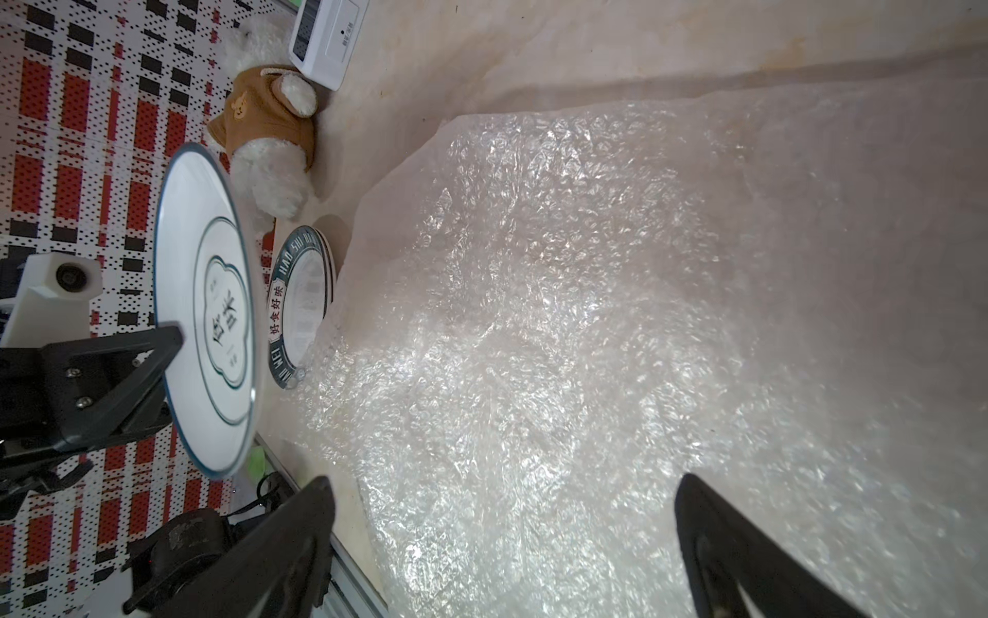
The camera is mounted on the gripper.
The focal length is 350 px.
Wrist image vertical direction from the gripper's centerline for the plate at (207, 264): Up
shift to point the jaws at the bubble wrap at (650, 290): 84 millimeters right, then 10 millimeters up
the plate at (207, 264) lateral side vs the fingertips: Left
